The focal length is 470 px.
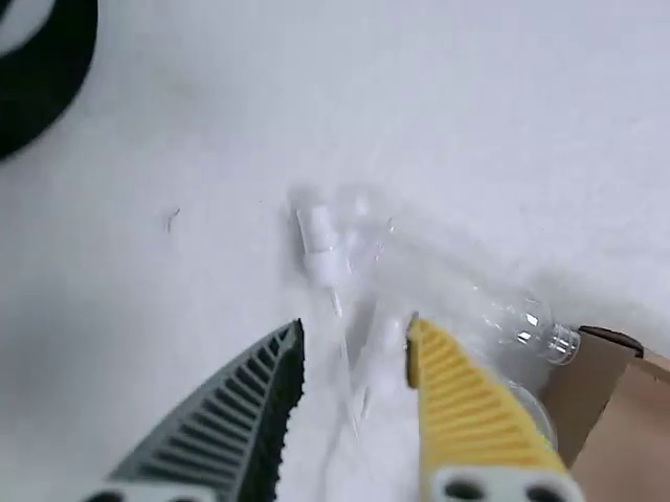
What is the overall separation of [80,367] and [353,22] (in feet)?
0.765

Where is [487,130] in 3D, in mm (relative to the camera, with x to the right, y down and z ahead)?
(83, -67, 261)

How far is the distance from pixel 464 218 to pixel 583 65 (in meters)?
0.110

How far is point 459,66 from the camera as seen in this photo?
26.1 centimetres

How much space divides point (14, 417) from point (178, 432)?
0.214m

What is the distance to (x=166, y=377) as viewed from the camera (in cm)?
24.9

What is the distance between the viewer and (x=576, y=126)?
26.4 centimetres

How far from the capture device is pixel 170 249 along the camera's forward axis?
249 millimetres

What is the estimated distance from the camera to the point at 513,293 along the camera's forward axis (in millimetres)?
261

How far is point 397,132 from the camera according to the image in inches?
10.16

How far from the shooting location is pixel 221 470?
3.20 inches

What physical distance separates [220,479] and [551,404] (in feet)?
0.700

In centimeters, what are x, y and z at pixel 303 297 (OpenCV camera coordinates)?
(-1.8, 2.5, 25.4)

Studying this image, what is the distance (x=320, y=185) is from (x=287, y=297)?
63 millimetres

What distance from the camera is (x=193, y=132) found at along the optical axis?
25.1 centimetres

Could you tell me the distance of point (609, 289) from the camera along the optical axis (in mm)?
265

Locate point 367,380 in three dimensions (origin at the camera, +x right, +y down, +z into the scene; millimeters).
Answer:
(17, 70, 257)

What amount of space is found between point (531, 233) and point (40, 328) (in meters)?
0.265
